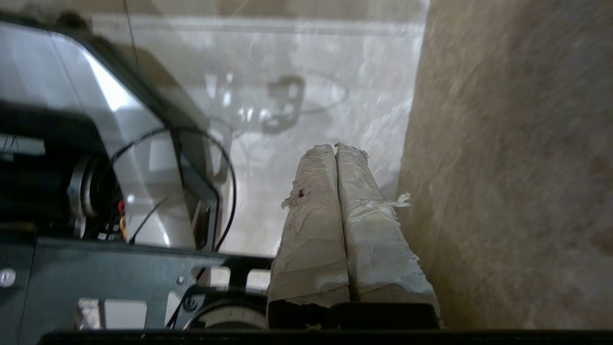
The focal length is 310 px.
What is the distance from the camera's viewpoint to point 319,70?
603 mm

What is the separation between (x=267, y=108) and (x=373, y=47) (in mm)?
241

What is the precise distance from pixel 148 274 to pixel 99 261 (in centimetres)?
4.0

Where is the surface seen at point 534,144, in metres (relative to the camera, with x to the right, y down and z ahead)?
(0.279, -0.039, 0.375)

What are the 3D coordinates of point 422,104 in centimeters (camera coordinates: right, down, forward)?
(23.5, -14.6, 62.8)

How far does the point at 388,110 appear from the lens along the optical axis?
0.667m

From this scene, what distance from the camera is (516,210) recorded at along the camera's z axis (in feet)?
1.340

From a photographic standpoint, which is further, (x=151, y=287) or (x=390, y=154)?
(x=390, y=154)

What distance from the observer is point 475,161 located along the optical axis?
19.18 inches

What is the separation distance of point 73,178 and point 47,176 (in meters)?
0.035

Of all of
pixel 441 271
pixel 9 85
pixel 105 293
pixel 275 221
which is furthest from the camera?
pixel 275 221

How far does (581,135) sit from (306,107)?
0.448 metres

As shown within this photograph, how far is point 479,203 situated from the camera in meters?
0.483

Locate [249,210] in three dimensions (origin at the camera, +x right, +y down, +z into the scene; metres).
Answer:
(-0.149, 0.088, 0.768)

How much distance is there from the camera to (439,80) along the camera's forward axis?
56.2 cm

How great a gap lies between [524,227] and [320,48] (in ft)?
1.463

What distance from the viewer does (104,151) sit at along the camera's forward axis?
432 millimetres

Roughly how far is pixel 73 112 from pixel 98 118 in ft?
0.100

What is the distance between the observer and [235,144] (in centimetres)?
67.3

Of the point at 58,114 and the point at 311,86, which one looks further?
the point at 311,86

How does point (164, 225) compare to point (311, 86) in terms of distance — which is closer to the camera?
point (164, 225)

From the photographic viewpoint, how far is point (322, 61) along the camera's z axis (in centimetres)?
59.5

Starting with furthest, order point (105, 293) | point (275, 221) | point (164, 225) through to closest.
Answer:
point (275, 221), point (164, 225), point (105, 293)
